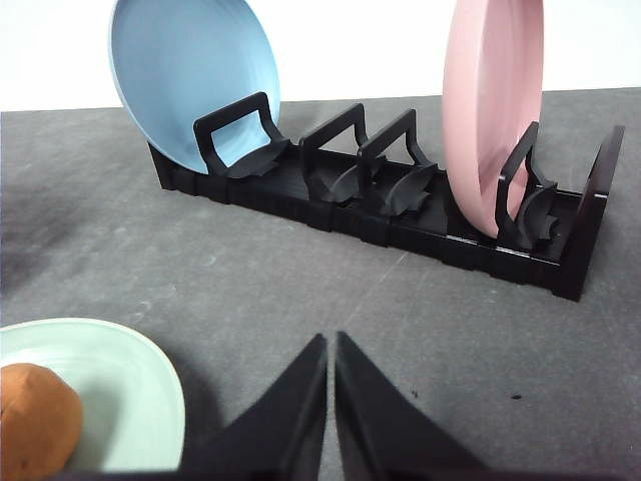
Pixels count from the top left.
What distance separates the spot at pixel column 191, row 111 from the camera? 458 mm
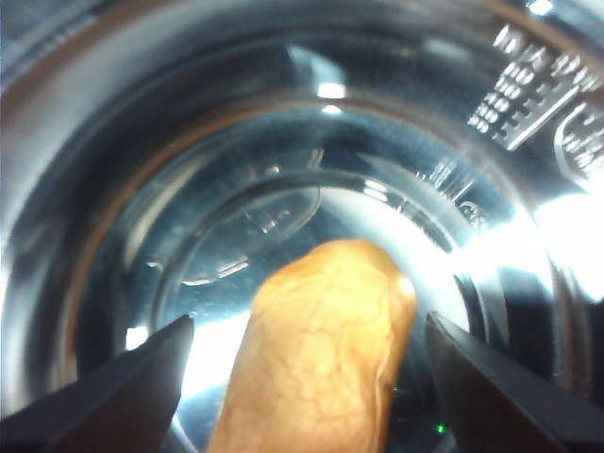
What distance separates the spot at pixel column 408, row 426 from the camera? 166 mm
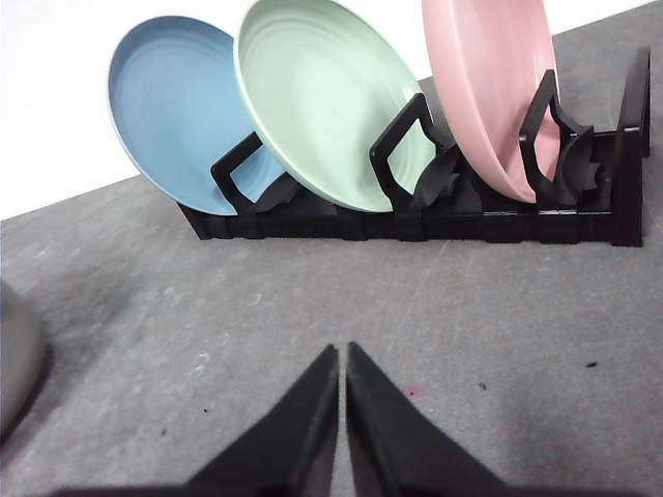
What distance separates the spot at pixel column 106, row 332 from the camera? 415 mm
